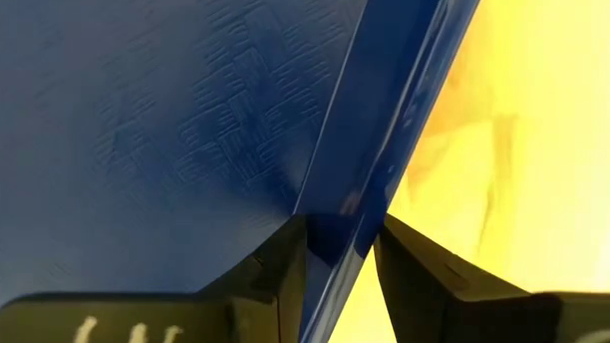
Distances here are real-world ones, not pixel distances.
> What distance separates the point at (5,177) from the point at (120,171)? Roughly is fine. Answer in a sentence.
My estimate is 3 centimetres.
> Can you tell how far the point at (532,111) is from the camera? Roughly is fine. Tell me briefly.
About 12 centimetres.
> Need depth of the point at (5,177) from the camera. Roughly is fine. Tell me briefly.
Estimated at 10 centimetres.
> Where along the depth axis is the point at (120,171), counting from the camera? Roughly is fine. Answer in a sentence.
The point at (120,171) sits about 10 centimetres away.
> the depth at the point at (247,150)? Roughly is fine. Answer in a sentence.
The camera is 11 centimetres from the point at (247,150).
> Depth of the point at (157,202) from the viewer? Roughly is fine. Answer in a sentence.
It's about 11 centimetres away.
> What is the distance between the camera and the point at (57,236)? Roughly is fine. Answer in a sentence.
The camera is 10 centimetres from the point at (57,236).
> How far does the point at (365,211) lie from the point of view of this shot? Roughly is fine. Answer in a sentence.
I'd estimate 10 centimetres.
